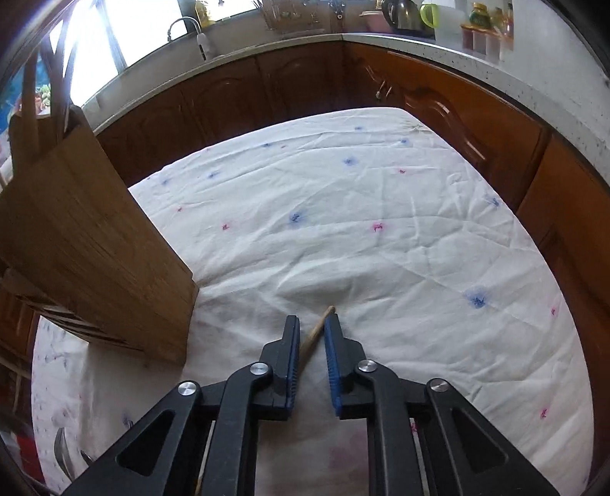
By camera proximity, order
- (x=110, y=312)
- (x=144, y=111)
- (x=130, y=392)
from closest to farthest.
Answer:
(x=110, y=312) < (x=130, y=392) < (x=144, y=111)

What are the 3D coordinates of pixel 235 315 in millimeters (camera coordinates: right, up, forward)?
(-42, -41, 135)

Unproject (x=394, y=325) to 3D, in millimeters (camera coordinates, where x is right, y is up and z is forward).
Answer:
(48, -41, 115)

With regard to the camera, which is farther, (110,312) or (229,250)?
(229,250)

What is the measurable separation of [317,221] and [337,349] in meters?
0.098

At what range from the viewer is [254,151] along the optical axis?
0.250m

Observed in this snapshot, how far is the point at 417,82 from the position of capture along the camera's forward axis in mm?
350

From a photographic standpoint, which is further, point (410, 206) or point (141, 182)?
point (141, 182)

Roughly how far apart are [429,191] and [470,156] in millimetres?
215

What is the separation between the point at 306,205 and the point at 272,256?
50 millimetres

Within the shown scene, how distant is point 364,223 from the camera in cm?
15.9

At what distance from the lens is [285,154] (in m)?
0.231

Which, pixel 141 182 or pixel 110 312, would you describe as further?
pixel 141 182

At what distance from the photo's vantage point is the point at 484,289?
0.113 meters

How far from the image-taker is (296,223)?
0.170m

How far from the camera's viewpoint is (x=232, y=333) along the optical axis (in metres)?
0.129

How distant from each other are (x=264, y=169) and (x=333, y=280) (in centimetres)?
14.0

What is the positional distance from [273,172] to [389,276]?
144 mm

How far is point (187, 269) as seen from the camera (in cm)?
14.7

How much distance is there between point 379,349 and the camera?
0.356 feet

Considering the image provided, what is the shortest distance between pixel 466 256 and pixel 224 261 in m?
0.166

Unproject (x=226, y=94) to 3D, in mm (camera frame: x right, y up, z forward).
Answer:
(-341, 675, 835)

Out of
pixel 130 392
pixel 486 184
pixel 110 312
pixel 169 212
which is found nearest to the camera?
pixel 110 312
